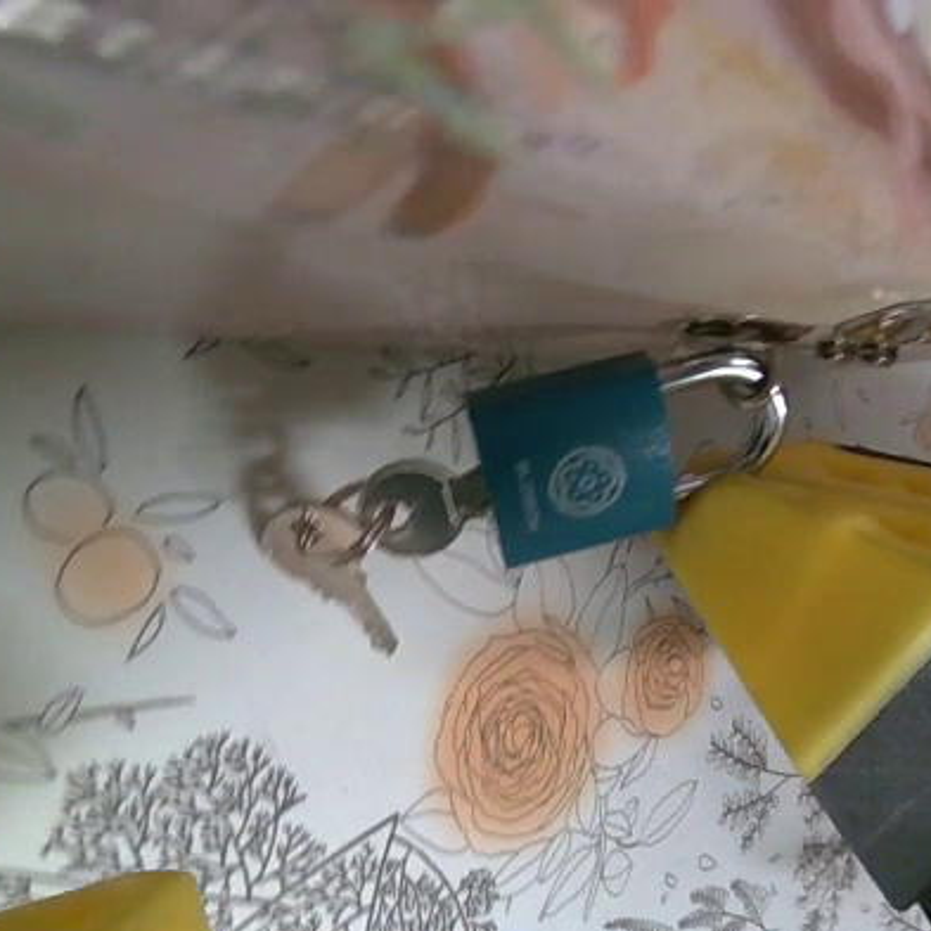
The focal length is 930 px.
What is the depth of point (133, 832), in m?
0.12
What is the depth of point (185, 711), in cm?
12.5
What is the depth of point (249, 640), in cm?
13.1
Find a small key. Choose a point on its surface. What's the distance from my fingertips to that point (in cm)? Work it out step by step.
Where the fingertips would meet: at (601, 907), depth ≈ 9.4 cm
Small key: at (437, 498), depth ≈ 15.2 cm
Ahead = object depth − fingertip depth = 15.2 − 9.4 = 5.8 cm
Right of the fingertips ≈ -2.6 cm
Down from the fingertips ≈ -4.6 cm
Distance = √(ahead² + right² + down²) = √(5.8² + (-2.6)² + (-4.6)²) = 7.8 cm
